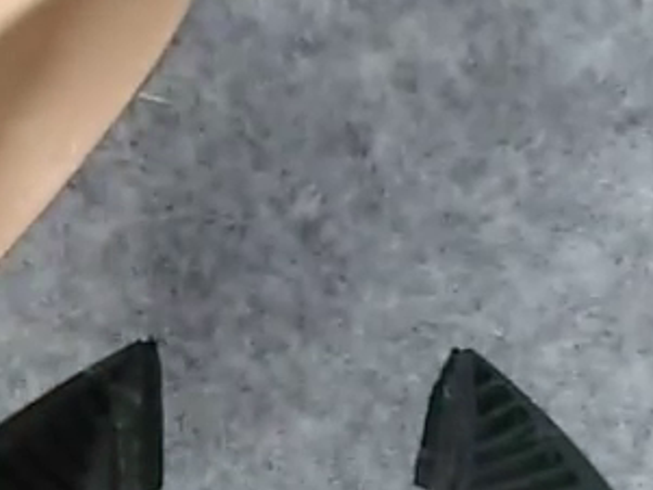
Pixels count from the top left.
[request] The spot at pixel x=265, y=118 and the spot at pixel x=218, y=404: distance (cm)?
[reply] 4.2 centimeters
[request] Give the depth of the spot at pixel x=374, y=352 relative to the camera. Answer in cm.
[reply] 14.4 centimeters
[request] Give the depth of the spot at pixel x=218, y=404 relative to the camera. Answer in cm.
[reply] 14.1 centimeters
[request] Looking at this photo, what's the depth of the spot at pixel x=68, y=289 (cm)?
[reply] 13.4 centimeters
[request] How far away from the viewer does the spot at pixel x=237, y=230 sit (cm)?
[reply] 13.7 centimeters
[request] Check: the spot at pixel x=265, y=118 nearer than 30 centimeters to camera?
[reply] yes
[request] What's the camera depth reading for the spot at pixel x=419, y=428 (cm)?
[reply] 14.7 centimeters
